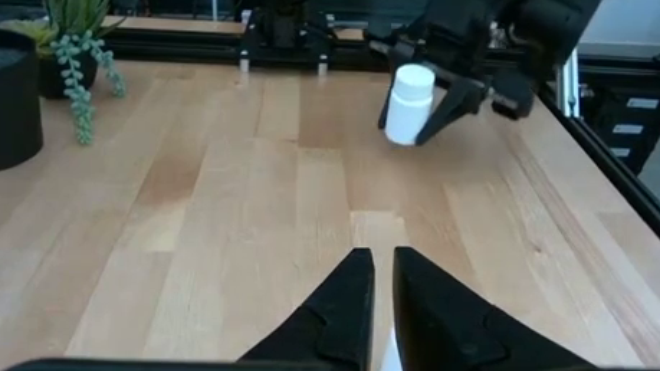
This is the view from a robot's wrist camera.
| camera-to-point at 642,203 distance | 44.6 cm. |
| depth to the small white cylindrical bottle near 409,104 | 42.7 cm. |
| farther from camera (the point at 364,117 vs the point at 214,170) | The point at 364,117. |
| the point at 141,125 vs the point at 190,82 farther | The point at 190,82. |
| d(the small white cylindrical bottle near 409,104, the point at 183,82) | 30.4 cm. |
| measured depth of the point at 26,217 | 37.0 cm. |
